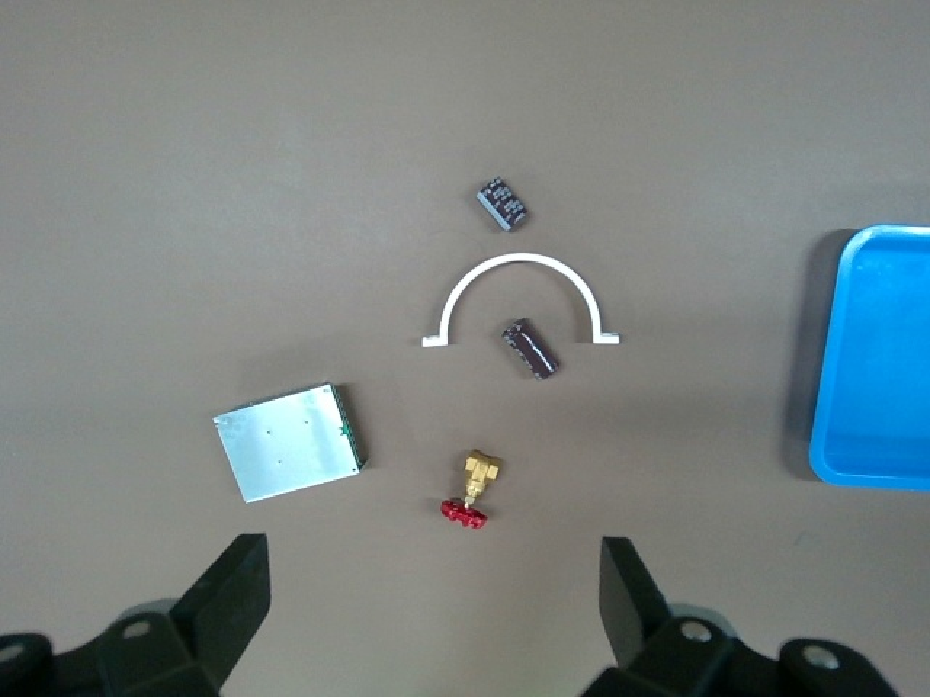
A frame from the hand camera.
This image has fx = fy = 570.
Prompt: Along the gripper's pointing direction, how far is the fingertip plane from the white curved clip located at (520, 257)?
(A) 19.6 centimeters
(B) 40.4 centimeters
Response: B

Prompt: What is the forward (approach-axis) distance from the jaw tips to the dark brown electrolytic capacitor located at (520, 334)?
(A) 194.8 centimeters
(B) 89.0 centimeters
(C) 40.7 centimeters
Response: C

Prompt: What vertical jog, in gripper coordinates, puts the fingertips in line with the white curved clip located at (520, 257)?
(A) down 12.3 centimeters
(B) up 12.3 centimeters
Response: B

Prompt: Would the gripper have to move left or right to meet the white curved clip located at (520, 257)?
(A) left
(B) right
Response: B

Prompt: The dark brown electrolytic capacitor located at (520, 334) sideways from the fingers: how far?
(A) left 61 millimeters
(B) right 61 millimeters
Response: B

